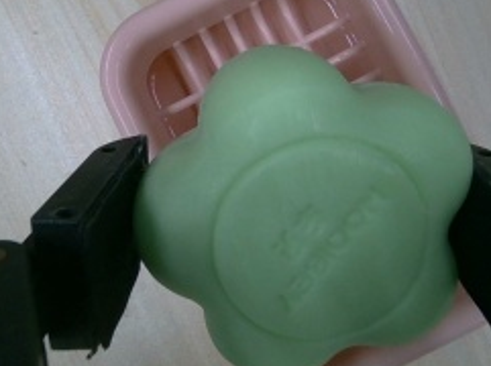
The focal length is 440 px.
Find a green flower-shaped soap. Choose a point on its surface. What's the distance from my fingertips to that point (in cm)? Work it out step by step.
Where the fingertips would meet: at (280, 157), depth ~ 11.2 cm
Green flower-shaped soap: at (302, 198), depth ~ 7.1 cm
Ahead = object depth - fingertip depth = 7.1 - 11.2 = -4.1 cm
Right of the fingertips ~ 0.0 cm
Down from the fingertips ~ 0.4 cm
Total distance = sqrt(ahead**2 + right**2 + down**2) = sqrt((-4.1)**2 + 0.0**2 + 0.4**2) = 4.1 cm
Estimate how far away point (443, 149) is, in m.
0.076
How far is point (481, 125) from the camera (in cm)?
15.6
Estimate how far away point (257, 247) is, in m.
0.073
